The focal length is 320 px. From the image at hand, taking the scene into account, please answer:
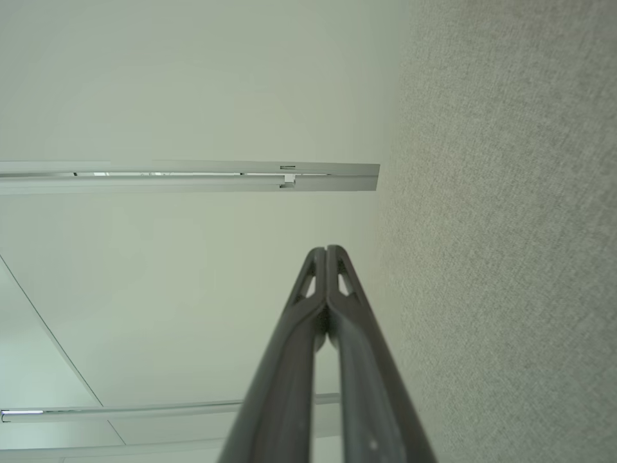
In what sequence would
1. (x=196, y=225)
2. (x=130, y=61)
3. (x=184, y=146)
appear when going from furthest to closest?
1. (x=196, y=225)
2. (x=184, y=146)
3. (x=130, y=61)

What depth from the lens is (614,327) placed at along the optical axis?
119 mm

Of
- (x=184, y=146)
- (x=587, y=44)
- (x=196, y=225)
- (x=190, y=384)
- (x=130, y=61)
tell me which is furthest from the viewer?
(x=190, y=384)

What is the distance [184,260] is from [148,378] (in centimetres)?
57.1

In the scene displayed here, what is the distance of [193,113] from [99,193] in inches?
11.64

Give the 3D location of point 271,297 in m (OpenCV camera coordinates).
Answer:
(-0.111, 0.202, 0.976)

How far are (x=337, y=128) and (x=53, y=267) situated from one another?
0.811 meters

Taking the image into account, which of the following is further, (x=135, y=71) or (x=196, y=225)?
(x=196, y=225)

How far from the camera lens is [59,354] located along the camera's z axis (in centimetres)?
101.7

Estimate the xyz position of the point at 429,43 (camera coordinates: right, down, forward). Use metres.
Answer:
(0.104, -0.161, 0.266)

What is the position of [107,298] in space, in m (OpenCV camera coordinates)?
(-0.571, 0.192, 0.910)

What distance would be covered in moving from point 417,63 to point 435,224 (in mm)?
156

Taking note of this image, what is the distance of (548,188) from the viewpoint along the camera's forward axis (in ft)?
0.481

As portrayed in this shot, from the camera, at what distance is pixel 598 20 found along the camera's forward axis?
0.119 metres

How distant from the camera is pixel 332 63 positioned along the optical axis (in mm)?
622

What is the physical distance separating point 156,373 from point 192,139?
2.838 ft

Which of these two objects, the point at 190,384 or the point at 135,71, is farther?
the point at 190,384

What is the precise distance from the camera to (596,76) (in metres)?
0.122

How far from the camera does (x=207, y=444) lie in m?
1.242

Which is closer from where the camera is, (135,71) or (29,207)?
(135,71)

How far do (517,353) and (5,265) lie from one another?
43.76 inches

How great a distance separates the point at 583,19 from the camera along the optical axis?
0.411 feet

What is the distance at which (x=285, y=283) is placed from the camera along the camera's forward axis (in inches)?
37.31
